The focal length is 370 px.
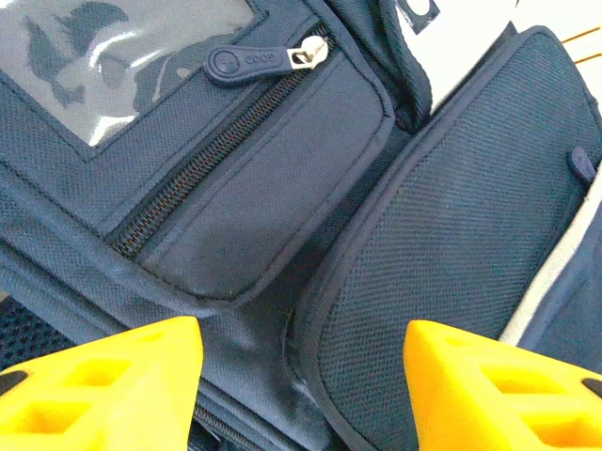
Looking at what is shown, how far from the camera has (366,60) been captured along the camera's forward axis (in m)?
0.15

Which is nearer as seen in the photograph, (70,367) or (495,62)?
(70,367)

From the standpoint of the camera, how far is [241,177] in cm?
11.8

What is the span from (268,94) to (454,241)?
98 mm

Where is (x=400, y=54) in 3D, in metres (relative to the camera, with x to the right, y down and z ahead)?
(0.041, -0.069, 0.148)

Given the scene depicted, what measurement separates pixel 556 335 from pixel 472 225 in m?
0.08

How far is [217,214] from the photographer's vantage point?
113mm

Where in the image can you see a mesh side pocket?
(451, 221)

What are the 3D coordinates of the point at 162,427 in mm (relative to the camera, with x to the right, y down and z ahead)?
(-27, 40, 71)

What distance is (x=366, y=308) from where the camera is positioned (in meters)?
0.13

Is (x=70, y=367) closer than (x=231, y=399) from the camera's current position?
Yes

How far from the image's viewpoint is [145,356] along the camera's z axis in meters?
0.07

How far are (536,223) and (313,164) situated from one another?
0.14m

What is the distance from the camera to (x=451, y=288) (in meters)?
0.15

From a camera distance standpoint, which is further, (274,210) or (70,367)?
(274,210)

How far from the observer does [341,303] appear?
0.12m

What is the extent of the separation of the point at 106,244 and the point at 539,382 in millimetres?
103

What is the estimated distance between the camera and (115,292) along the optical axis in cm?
10.5
